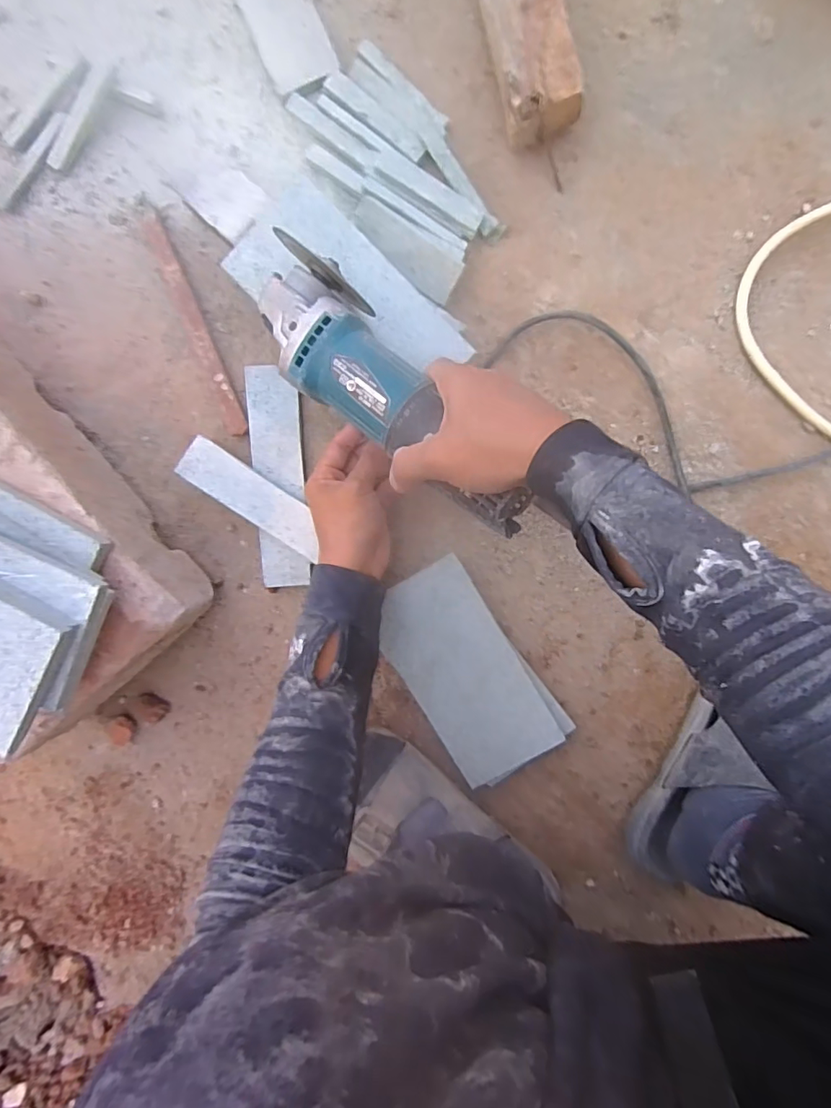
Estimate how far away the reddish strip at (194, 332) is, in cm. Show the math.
Edges: (143, 203), (243, 436)
Real size ~ 23.0 cm
Size in pixels = sqrt((243 - 143)**2 + (436 - 203)**2) = 254 px
Focal length ~ 520 px
Depth = focal length * real size / size in pixels = 520 * 23.0 / 254 = 47.1 cm
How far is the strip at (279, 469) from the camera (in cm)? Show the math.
Edges: (269, 365), (290, 586)
Real size ~ 20.5 cm
Size in pixels = sqrt((290 - 269)**2 + (586 - 365)**2) = 222 px
Depth = focal length * real size / size in pixels = 520 * 20.5 / 222 = 48.0 cm
